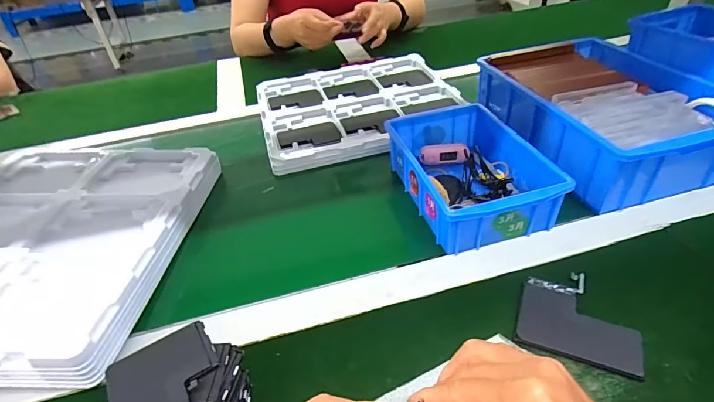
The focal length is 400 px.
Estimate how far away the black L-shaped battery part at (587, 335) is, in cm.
33.7
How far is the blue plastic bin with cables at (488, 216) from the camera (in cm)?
46.7
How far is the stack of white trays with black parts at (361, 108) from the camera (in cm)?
67.0
